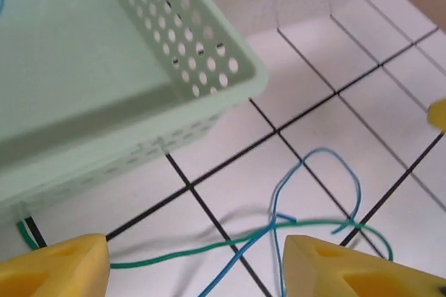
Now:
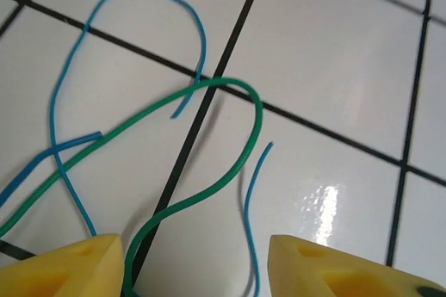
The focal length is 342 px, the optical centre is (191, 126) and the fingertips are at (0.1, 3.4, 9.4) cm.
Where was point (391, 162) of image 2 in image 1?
out of view
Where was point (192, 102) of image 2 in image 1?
[344, 231]
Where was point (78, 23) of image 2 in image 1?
[299, 157]
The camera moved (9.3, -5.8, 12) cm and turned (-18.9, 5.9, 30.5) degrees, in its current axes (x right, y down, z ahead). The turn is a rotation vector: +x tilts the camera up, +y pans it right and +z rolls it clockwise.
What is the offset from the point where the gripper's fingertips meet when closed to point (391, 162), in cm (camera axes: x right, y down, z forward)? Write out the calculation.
In image 1: out of view, so can't triangulate
Estimated depth ~ 16.3 cm
Right of the camera ~ 9.7 cm
Down from the camera ~ 1.7 cm
From the fingertips = (right, down, depth) - fingertips = (9.7, 1.7, 16.3) - (0.1, 3.4, 9.4) = (9.6, -1.7, 6.9) cm
Would closing now pinch that exact spot? no
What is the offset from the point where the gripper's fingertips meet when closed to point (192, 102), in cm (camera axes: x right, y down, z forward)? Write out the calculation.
In image 1: (344, 231)
Lens distortion: small
Corrected for the turn = (344, 231) rotated by (18.9, -5.9, -30.5) degrees = (305, 40)
Disparity in x = 305 - 192 = 113 px
Pixels from centre = 305 - 191 = 114 px
Depth = (focal length * move right - pixels from centre * move ahead) / disparity = (342 * 9.3 - 114 * 12) / 113 = (3180.6 - 1368) / 113 = 1812.6 / 113 = 16.0 cm
Right of the camera = (x - centre x) * depth / focal length = (192 - 191) * 16.0 / 342 = 0.0 cm
Down from the camera = (y - centre y) * depth / focal length = (102 - 126) * 16.0 / 342 = -1.1 cm
From the fingertips = (right, down, depth) - fingertips = (0.0, -1.1, 16.0) - (0.1, 3.4, 9.4) = (-0.1, -4.5, 6.6) cm
Would closing now pinch that exact spot? no
